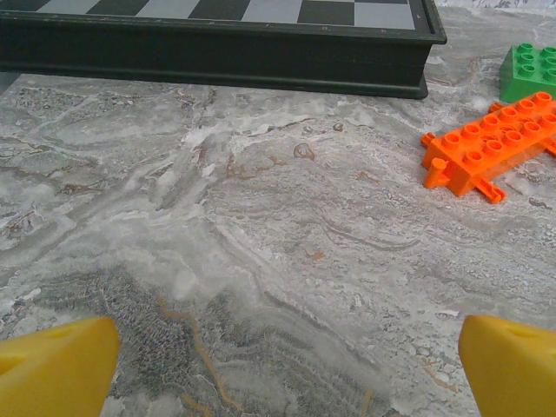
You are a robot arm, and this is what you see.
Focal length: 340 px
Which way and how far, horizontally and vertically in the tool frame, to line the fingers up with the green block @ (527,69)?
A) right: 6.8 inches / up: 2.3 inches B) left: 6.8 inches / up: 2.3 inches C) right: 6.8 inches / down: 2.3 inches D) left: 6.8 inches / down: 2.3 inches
A
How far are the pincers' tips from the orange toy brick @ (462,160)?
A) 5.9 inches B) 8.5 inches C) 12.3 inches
A
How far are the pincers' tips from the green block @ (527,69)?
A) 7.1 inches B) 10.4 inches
B
